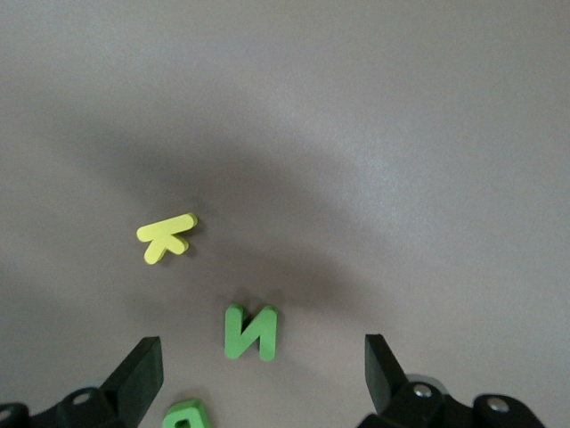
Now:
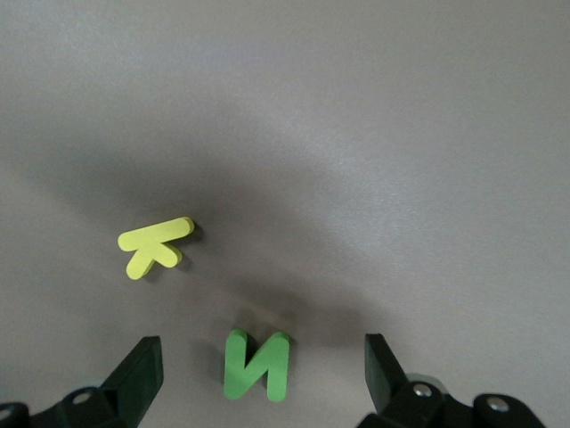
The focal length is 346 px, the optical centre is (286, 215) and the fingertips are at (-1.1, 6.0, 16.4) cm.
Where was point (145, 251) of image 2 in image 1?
[159, 242]
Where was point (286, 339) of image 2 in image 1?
[274, 312]
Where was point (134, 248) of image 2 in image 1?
[149, 239]
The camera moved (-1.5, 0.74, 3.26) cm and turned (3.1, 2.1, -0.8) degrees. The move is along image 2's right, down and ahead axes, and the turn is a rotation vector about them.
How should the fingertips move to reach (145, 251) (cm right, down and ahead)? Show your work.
In image 1: (159, 242)
Lens distortion: small
Corrected for the turn = (159, 242) rotated by (-3.1, -2.1, 0.8) degrees = (143, 260)
Shift in y = 260 - 251 = 9 px, too small to triangulate
Depth by eye ≈ 15.5 cm
Right of the camera = (x - centre x) * depth / focal length = (145 - 286) * 15.5 / 346 = -6.3 cm
Down from the camera = (y - centre y) * depth / focal length = (251 - 215) * 15.5 / 346 = 1.6 cm
From the fingertips = (right, down, depth) - fingertips = (-6.3, 1.6, 15.5) - (-1.1, 6.0, 16.4) = (-5.2, -4.4, -0.9) cm
Between the fingers? no
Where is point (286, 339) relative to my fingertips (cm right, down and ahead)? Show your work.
In image 1: (274, 312)
Lens distortion: small
Corrected for the turn = (274, 312) rotated by (-3.1, -2.1, 0.8) degrees = (259, 332)
Shift in x = 259 - 286 = -27 px
Pixels from centre = 259 - 286 = -27 px
Depth = (focal length * move right - pixels from centre * move ahead) / shift = (346 * (-1.5) - (-27) * 3.26) / (-27) = (-519 - (-88.02)) / (-27) = -430.98 / (-27) = 16.0 cm
Right of the camera = (x - centre x) * depth / focal length = (286 - 286) * 16.0 / 346 = 0.0 cm
Down from the camera = (y - centre y) * depth / focal length = (339 - 215) * 16.0 / 346 = 5.7 cm
From the fingertips = (right, down, depth) - fingertips = (0.0, 5.7, 16.0) - (-1.1, 6.0, 16.4) = (1.1, -0.3, -0.4) cm
Between the fingers? yes
